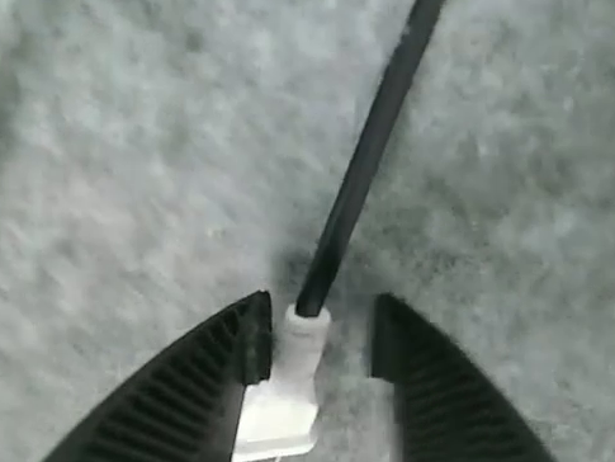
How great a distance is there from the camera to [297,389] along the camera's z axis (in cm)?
12.9

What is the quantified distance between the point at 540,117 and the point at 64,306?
0.113 m

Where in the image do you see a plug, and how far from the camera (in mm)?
[280,405], 130 mm

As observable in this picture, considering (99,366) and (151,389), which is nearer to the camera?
(151,389)

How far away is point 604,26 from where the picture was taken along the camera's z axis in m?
0.107

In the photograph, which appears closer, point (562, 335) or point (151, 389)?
point (151, 389)

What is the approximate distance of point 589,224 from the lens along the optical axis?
4.95 inches

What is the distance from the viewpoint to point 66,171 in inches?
4.73

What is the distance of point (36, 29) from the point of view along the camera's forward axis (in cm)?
10.7

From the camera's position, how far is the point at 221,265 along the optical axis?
131 mm

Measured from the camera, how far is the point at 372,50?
10.9 cm

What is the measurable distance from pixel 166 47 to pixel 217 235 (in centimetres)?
4.1

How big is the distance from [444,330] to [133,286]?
0.242ft

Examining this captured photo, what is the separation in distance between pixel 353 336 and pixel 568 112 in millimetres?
69

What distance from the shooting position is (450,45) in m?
0.108

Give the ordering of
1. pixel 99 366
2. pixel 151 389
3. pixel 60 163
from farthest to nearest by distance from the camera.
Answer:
pixel 99 366
pixel 60 163
pixel 151 389

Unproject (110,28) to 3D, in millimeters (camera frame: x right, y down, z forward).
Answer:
(-37, -38, 107)

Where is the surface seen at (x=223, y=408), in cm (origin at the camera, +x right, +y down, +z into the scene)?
(-1.4, 2.9, 9.7)
